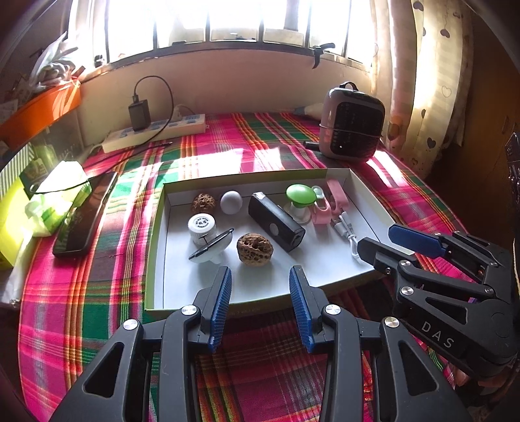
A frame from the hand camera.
farther from camera (the power strip at pixel (x=190, y=125) vs the shallow white box at pixel (x=174, y=280)):
the power strip
the wrinkled brown walnut at pixel (x=255, y=249) width, estimated:
3.0 cm
lens-to-wrinkled brown walnut at pixel (x=255, y=249) distance:
16.5 cm
